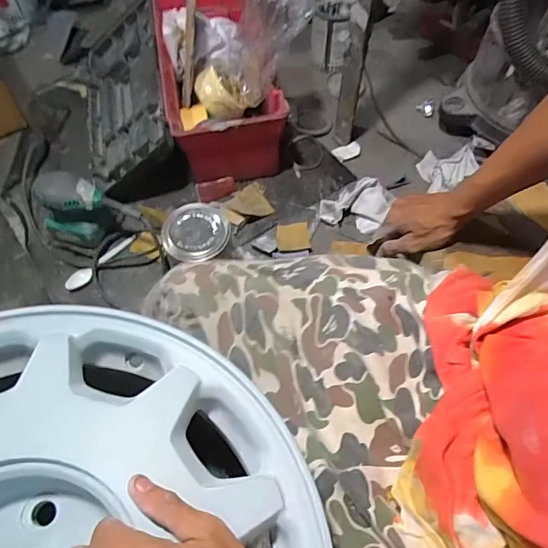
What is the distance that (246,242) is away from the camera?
839 mm

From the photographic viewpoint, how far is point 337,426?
410 mm

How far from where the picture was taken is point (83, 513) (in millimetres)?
348

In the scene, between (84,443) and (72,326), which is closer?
(84,443)

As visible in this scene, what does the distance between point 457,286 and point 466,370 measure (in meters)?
0.088

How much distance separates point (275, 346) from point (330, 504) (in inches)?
5.98

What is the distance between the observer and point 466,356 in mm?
386

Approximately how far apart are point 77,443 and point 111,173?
0.633 metres

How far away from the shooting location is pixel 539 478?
0.287 metres

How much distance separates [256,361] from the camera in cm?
43.7

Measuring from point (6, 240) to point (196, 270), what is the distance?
1.798ft

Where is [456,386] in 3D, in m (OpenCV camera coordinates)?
(0.155, 0.095, 0.377)

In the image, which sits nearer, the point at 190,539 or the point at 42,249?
the point at 190,539

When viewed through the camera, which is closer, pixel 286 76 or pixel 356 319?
pixel 356 319

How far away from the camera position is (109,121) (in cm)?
92.0

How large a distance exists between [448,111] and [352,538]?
0.839 meters

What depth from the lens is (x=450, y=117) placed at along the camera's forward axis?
3.080ft

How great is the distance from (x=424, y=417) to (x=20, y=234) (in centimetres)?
78.6

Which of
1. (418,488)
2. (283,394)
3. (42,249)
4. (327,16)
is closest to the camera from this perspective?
(418,488)

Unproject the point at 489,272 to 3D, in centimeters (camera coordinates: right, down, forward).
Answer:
(27.4, -0.1, 57.1)

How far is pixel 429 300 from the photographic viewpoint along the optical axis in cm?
42.7

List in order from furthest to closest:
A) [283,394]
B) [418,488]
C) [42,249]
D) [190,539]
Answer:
[42,249] → [283,394] → [418,488] → [190,539]

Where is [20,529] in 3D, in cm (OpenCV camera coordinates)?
(-19.5, 19.7, 34.1)
